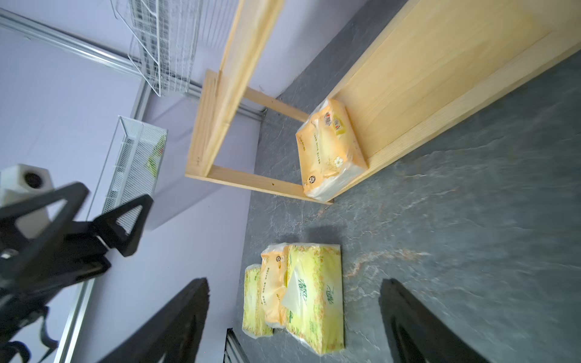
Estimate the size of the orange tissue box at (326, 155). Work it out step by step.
Real span ~ 12.6 cm
Endpoints: (311, 114), (340, 191)
Span in the image = sqrt((340 - 311)**2 + (191 - 114)**2) = 82 px
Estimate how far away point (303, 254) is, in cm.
30.3
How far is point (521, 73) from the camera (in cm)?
15.5
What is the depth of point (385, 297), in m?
0.084
